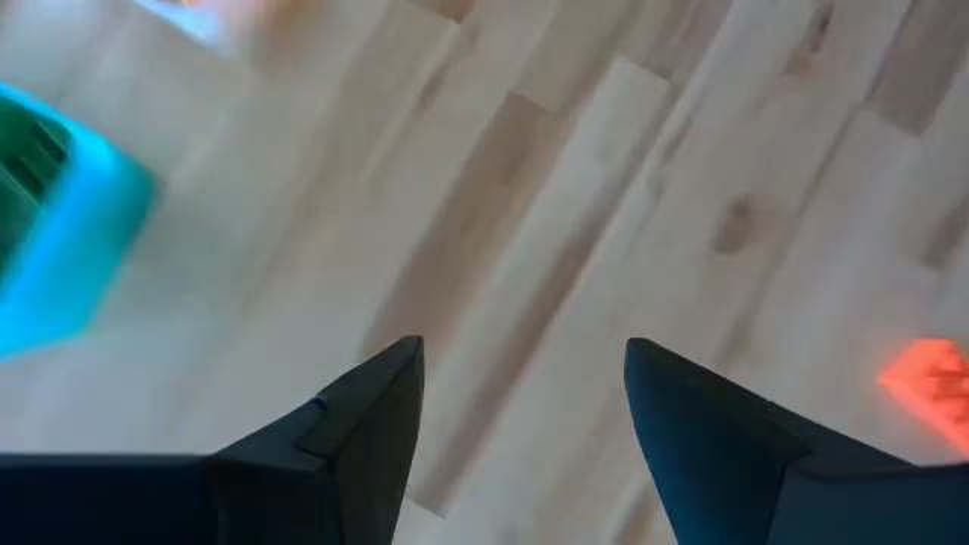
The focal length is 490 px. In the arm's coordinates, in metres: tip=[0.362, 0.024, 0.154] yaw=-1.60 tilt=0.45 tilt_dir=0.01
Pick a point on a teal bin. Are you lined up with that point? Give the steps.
Teal bin: pixel (76, 188)
Going straight down, the gripper lands at: (513, 341)
Offset right in the image ~ -0.201 m
Offset up in the image ~ 0.073 m
Image right, in the arm's axes = (cos(yaw), sin(yaw)) = (cos(-1.60), sin(-1.60)) = (-0.029, -1.000)
Image up, in the arm's axes = (-sin(yaw), cos(yaw)) = (1.000, -0.029)
Move = offset right * image right + offset up * image up = -0.201 * (-0.029, -1.000) + 0.073 * (1.000, -0.029) = (0.079, 0.199) m
New position = tip + move = (0.362, 0.024) + (0.079, 0.199) = (0.441, 0.223) m
Length of the move = sqrt(0.079**2 + 0.199**2) = 0.214 m
Lined up (within 0.02 m)? 0.214 >= 0.02, so no
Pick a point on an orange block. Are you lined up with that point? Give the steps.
Orange block: pixel (927, 376)
Going straight down, the gripper lands at: (513, 341)
Offset right in the image ~ 0.217 m
Offset up in the image ~ -0.019 m
Image right, in the arm's axes = (cos(yaw), sin(yaw)) = (cos(-1.60), sin(-1.60)) = (-0.029, -1.000)
Image up, in the arm's axes = (-sin(yaw), cos(yaw)) = (1.000, -0.029)
Move = offset right * image right + offset up * image up = 0.217 * (-0.029, -1.000) + (-0.019) * (1.000, -0.029) = (-0.025, -0.216) m
New position = tip + move = (0.362, 0.024) + (-0.025, -0.216) = (0.337, -0.192) m
Length of the move = sqrt((-0.025)**2 + (-0.216)**2) = 0.217 m
Lined up (within 0.02 m)? 0.217 >= 0.02, so no
